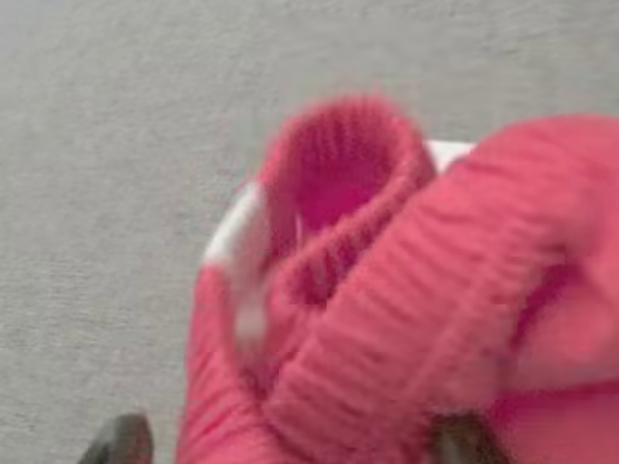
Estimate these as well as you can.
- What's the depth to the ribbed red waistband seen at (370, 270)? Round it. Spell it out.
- four inches
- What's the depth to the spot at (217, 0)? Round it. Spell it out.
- eleven inches
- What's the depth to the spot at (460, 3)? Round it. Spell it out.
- eight inches
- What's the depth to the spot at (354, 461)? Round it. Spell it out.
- four inches
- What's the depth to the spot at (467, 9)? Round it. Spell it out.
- eight inches
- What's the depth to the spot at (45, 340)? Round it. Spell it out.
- nine inches
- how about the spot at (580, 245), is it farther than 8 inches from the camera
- no
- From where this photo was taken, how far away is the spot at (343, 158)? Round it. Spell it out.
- five inches
